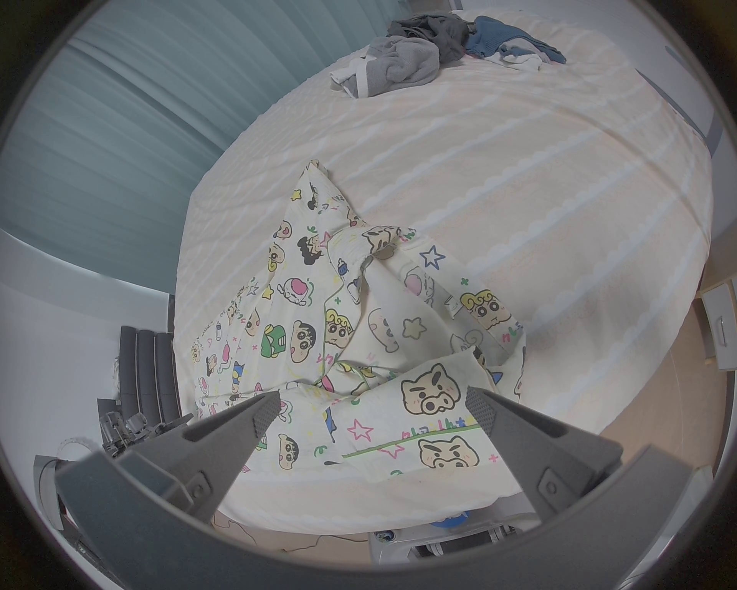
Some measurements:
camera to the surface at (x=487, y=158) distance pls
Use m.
About 0.203 m.

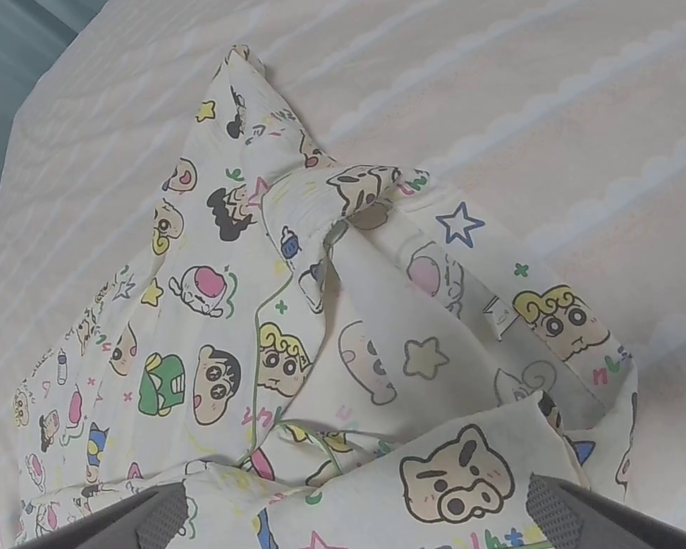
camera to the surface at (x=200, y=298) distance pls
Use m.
About 0.262 m.

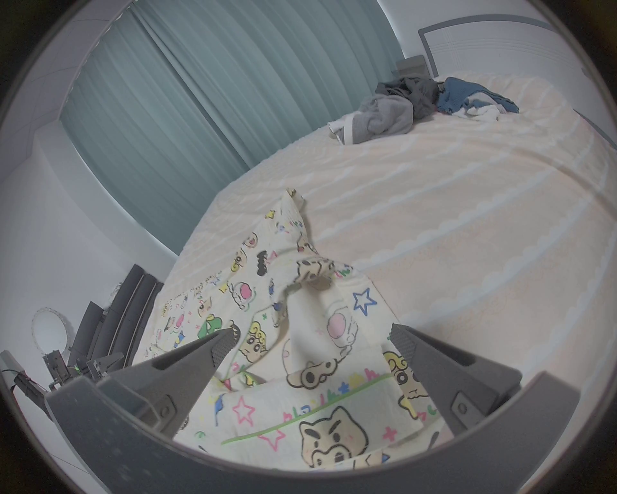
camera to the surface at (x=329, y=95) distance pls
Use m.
About 1.004 m.

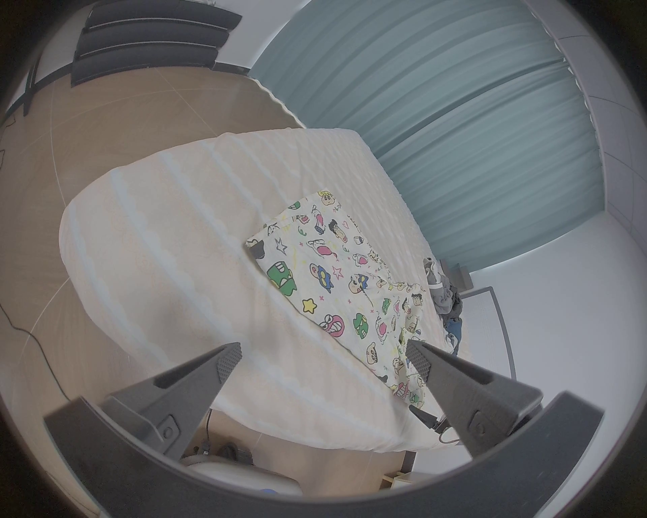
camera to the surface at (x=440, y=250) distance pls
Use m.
About 1.698 m.

